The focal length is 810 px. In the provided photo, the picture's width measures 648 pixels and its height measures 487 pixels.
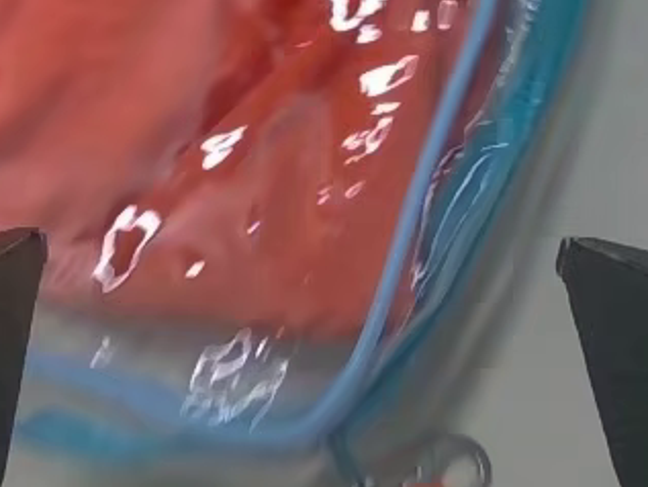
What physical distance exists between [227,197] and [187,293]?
2.4cm

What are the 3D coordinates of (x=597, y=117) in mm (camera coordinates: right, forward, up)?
(64, 193, 30)

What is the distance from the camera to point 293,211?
0.179 m

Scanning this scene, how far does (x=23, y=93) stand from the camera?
0.202 meters

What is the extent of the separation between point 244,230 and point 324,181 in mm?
21

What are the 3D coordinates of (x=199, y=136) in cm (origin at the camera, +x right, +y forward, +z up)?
(-3.0, 19.2, 2.6)

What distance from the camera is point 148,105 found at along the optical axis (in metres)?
0.197

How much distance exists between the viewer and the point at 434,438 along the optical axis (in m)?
0.179

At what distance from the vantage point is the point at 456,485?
0.175 metres

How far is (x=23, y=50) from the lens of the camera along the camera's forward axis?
207mm

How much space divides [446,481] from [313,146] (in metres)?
0.078

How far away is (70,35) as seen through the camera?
0.207 m

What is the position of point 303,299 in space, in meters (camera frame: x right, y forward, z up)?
(-0.005, 0.173, -0.012)

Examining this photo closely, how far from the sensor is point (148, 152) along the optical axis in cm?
19.3

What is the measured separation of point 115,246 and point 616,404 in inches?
5.01

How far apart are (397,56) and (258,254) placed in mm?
56

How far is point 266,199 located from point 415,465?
0.218 feet

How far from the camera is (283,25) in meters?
0.196
